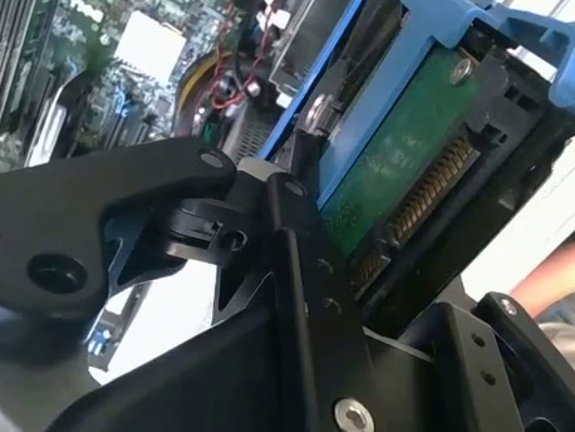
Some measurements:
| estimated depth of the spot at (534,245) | 510 millimetres. |
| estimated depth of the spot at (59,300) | 67 millimetres. |
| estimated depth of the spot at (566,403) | 95 millimetres. |
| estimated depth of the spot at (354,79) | 164 millimetres. |
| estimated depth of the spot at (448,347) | 95 millimetres. |
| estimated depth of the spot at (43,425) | 64 millimetres. |
